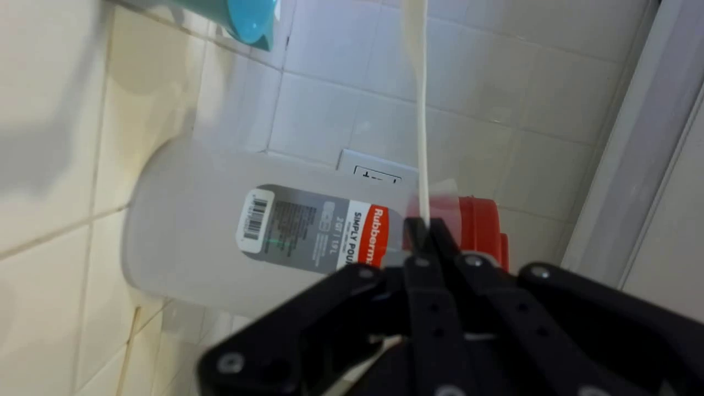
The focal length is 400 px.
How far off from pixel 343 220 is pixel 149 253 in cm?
12.5

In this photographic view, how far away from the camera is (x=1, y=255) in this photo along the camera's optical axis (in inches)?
6.59

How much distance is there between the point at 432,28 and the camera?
56.1cm

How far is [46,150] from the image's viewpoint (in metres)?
0.177

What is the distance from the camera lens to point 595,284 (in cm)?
11.5

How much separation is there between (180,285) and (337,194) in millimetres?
118

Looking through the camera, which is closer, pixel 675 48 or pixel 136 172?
pixel 136 172

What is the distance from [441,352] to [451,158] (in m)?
0.550

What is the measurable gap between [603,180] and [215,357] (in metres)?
0.571

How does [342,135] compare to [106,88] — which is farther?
[342,135]

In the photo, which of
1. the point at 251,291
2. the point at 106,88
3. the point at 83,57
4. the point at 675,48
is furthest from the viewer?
the point at 675,48

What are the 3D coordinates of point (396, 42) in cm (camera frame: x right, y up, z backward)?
(6.0, 21.9, -56.5)

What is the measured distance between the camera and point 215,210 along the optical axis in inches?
10.15

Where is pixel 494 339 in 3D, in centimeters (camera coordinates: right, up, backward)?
(3.4, -3.4, -9.6)

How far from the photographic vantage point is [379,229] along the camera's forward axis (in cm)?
25.8

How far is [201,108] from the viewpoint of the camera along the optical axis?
1.060 ft

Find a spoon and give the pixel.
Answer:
(421, 109)

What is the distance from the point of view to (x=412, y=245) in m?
0.148
